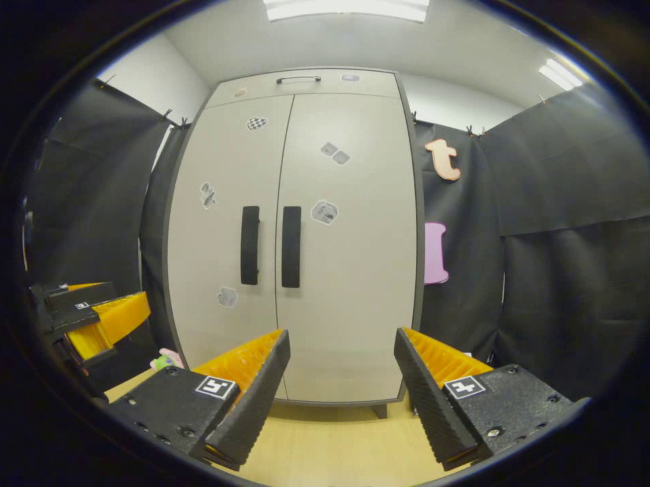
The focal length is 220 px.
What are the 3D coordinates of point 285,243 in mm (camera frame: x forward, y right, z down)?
(320, -59, 0)

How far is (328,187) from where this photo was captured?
0.35m

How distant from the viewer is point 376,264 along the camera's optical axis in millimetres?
338

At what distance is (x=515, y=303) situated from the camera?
65.8 centimetres

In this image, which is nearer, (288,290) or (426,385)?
(426,385)

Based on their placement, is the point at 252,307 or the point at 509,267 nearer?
the point at 252,307

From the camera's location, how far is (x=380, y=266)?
33.7 cm

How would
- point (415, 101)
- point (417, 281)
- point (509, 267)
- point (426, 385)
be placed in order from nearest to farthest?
point (426, 385) → point (417, 281) → point (509, 267) → point (415, 101)

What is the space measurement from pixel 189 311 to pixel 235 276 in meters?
0.15

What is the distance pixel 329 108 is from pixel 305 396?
0.66 m

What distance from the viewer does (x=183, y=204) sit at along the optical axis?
13.92 inches

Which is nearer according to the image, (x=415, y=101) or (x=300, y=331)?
(x=300, y=331)

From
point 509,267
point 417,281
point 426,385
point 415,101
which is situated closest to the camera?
point 426,385

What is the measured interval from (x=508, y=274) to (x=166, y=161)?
1795mm

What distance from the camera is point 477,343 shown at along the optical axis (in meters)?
0.77

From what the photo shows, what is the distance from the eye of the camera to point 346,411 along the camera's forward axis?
40.9 centimetres

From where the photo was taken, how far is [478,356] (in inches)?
30.08

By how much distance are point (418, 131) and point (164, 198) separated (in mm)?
1310

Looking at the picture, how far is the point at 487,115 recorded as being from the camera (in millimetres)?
836

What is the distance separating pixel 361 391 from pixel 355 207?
15.85 inches

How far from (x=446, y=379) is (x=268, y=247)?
0.32 meters

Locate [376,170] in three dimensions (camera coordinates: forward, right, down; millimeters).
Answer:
(344, 85, -143)

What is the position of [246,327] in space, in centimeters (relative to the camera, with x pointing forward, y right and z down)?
(34.5, -14.2, 16.8)
